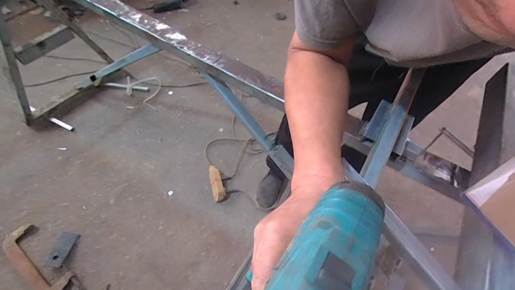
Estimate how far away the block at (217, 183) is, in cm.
116.6
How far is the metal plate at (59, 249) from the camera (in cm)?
97.0
